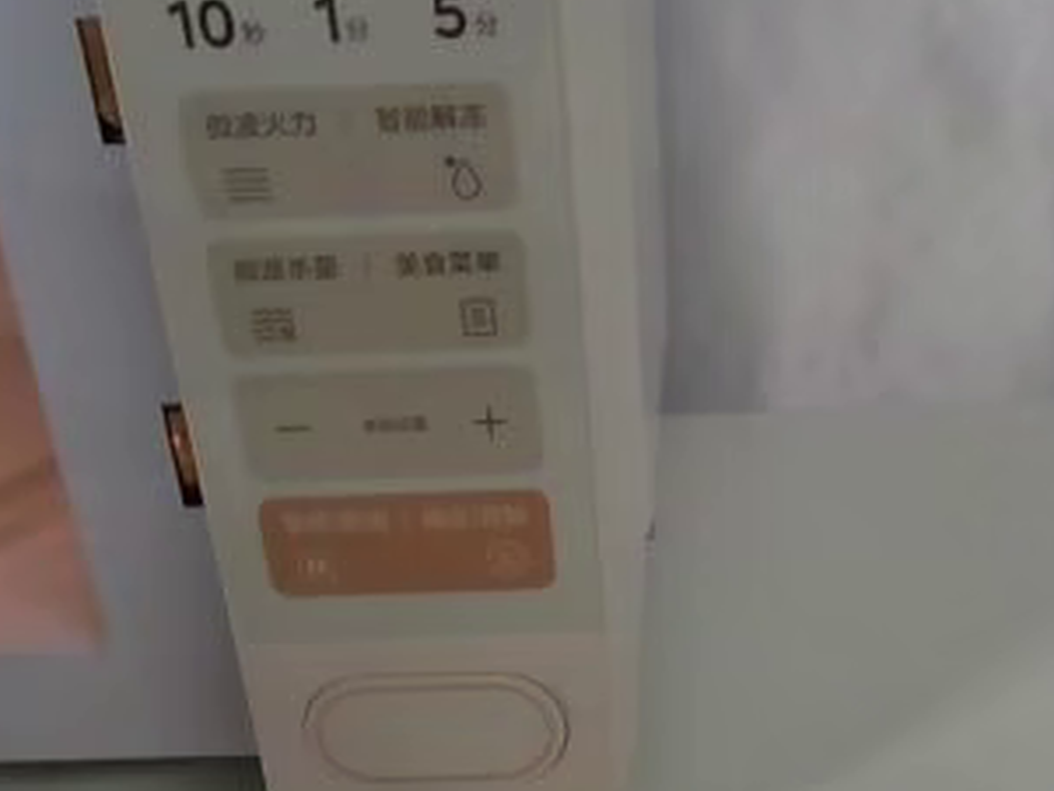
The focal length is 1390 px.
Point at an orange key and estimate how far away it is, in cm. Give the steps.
Pixel: (404, 540)
Edges: (264, 548), (552, 540)
Apparent span = √((552 − 264)² + (548 − 540)²) = 288 px
Physical span ≈ 5.8 cm
Depth = focal length × physical span / apparent span = 1390 × 5.8 / 288 = 28.0 cm
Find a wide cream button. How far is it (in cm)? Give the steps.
Pixel: (435, 736)
Edges: (306, 729), (565, 729)
Apparent span = 565 − 306 = 259 px
Physical span ≈ 5.6 cm
Depth = focal length × physical span / apparent span = 1390 × 5.6 / 259 = 30.1 cm
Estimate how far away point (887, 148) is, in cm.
59.2
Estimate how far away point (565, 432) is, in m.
0.268
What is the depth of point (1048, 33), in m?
0.572
